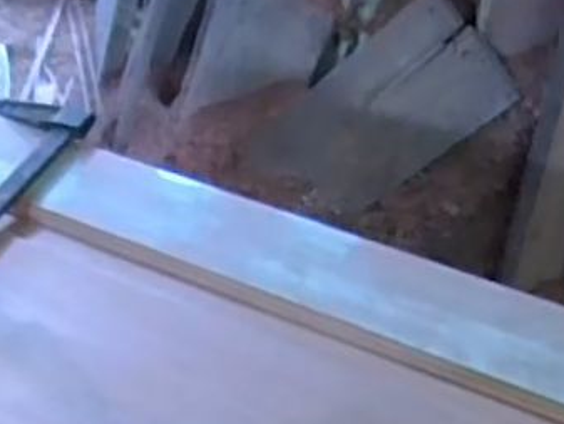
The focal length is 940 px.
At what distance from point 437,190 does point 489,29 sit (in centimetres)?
23.9

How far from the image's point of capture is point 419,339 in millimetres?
807

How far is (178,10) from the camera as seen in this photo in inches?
67.55

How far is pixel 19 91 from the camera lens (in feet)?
6.619

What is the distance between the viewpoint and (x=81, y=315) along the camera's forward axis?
877 millimetres

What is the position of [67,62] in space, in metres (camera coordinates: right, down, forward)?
(-0.464, -0.324, 2.068)

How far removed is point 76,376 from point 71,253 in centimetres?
14.4

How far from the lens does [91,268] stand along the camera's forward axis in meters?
0.915

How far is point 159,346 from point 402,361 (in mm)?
218

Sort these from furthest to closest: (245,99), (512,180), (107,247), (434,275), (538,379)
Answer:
(245,99) > (512,180) > (107,247) > (434,275) > (538,379)

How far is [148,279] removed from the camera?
90.0 centimetres

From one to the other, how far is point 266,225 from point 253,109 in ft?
1.737

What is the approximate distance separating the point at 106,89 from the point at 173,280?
3.533 ft

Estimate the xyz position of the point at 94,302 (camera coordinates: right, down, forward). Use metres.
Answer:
(-0.174, 0.085, 0.888)

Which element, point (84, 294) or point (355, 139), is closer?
point (84, 294)

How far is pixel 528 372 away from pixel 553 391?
0.025 m

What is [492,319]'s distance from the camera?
80.3 cm

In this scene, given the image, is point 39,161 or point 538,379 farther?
point 39,161

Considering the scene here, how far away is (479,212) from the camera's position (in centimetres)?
132.9

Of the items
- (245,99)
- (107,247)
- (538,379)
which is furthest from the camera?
(245,99)

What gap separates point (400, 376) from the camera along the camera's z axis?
2.592 ft

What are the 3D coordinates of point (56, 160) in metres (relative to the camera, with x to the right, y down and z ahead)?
(-0.238, -0.055, 1.008)

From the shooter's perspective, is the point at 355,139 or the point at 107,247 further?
the point at 355,139
